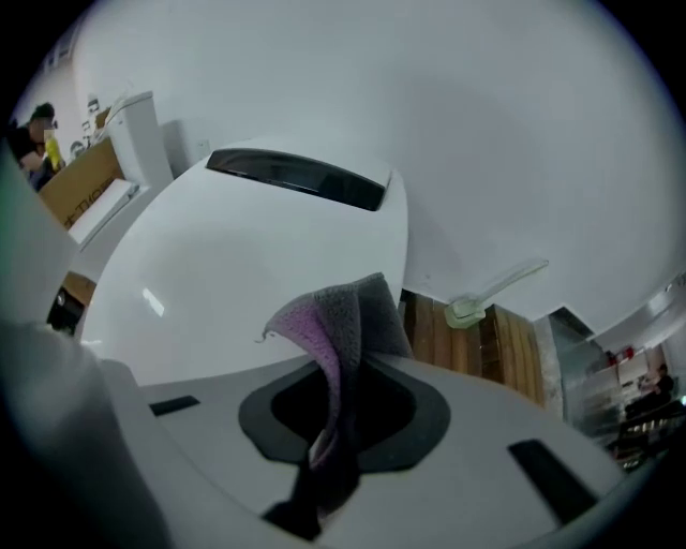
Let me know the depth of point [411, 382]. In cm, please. It's 6.1 centimeters away.
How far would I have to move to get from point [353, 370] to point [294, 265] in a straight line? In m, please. 0.103 meters or so.
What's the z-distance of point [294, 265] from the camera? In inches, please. Point [294, 265] sits about 5.8 inches away.
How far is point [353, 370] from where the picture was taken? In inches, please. It's about 3.4 inches away.
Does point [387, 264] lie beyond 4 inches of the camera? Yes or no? yes
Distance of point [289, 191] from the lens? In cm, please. Close to 17.9 centimeters.
